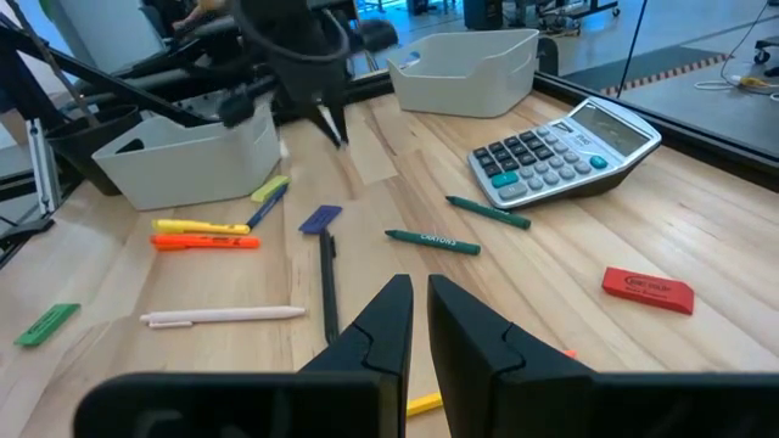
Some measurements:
If this photo were rotated a quarter turn clockwise, would the green crayon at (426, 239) end up below or above the calculator? Answer: above
If the frame were rotated by one half-turn, where would the calculator sit relative to the green crayon, right or left? Answer: left
If you scatter-plot the objects' pixel coordinates on matplotlib's default y-up axes without inverting them, which of the green crayon or the calculator is plotted lower? Answer: the calculator
